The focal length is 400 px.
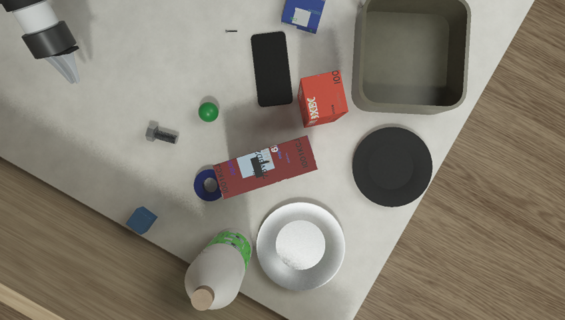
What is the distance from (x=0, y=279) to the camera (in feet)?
1.663

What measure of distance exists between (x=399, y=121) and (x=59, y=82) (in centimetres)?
73.9

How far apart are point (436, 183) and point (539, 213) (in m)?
0.397

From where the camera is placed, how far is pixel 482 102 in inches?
57.99

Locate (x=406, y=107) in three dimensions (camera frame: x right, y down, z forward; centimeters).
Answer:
(23.9, -10.2, 76.5)

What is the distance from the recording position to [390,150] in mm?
849

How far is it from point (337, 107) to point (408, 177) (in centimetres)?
29.0

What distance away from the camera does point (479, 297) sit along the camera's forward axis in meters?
1.480

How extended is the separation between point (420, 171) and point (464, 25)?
0.301m

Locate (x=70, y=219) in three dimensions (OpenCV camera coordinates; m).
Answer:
(-0.419, 0.116, 0.782)

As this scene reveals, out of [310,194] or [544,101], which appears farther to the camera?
[544,101]

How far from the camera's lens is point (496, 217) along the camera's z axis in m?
1.477

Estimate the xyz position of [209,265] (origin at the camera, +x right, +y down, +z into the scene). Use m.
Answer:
(-0.111, 0.160, 0.603)

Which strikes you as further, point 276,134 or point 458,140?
point 458,140

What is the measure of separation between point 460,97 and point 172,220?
64.1 cm

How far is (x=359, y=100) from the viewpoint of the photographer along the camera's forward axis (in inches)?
31.20

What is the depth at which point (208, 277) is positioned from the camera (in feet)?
1.905

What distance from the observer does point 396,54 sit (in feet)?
2.781

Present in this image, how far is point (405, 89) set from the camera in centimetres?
84.8

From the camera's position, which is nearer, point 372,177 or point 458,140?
point 372,177

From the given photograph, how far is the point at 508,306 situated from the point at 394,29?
3.943 ft
